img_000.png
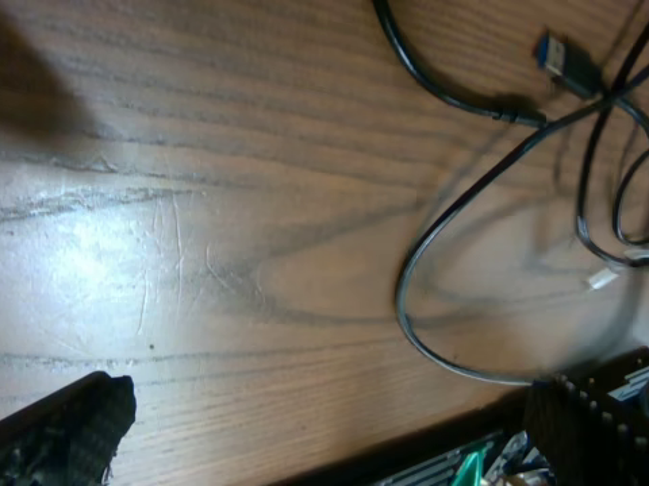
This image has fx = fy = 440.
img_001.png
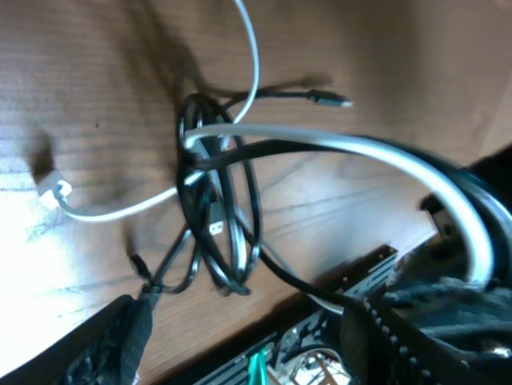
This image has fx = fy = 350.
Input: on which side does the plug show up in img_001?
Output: left
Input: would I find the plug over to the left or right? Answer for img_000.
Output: right
